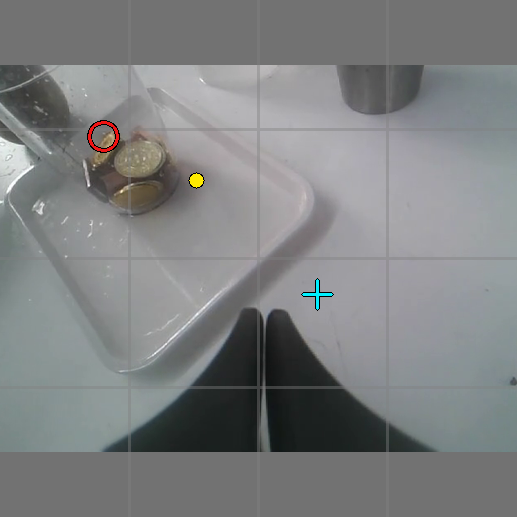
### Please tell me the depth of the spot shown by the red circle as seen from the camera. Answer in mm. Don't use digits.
Two hundred sixty-six millimetres

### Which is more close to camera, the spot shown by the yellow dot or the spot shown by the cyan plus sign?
The spot shown by the cyan plus sign

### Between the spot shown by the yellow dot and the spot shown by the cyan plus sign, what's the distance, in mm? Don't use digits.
One hundred forty-four millimetres

